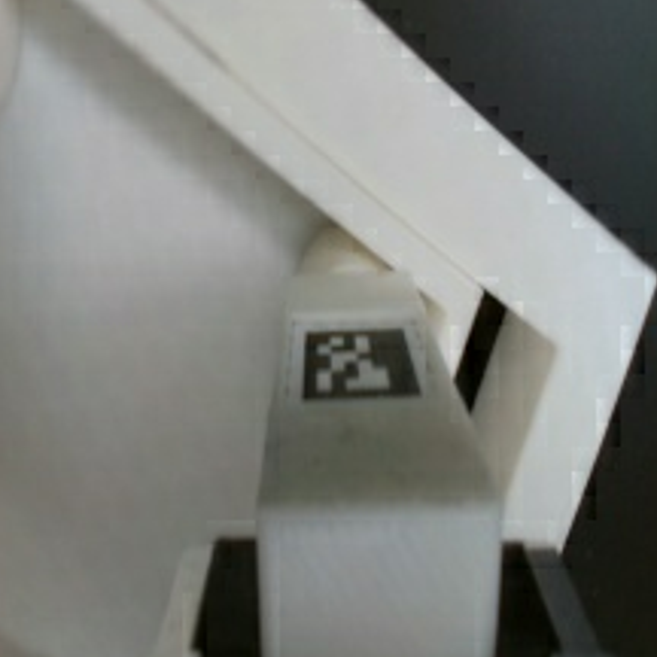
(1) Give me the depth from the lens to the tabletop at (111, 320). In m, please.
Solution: 0.150
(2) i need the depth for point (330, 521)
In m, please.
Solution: 0.061
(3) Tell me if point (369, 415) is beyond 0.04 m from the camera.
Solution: yes
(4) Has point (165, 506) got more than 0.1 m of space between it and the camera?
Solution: yes
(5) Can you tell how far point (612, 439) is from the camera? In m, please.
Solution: 0.167
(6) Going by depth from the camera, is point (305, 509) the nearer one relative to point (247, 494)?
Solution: yes
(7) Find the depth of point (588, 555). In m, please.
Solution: 0.175
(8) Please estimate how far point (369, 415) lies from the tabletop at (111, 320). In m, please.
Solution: 0.107
